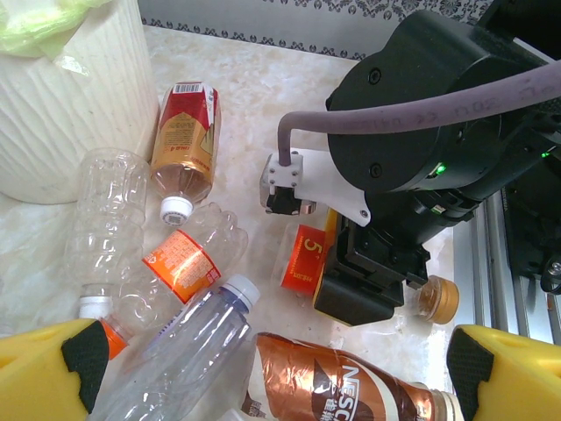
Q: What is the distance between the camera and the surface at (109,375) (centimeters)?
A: 28.3 cm
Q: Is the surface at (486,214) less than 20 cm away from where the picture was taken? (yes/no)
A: no
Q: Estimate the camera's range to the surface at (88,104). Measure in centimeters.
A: 31.0 cm
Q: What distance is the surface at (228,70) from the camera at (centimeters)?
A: 54.5 cm
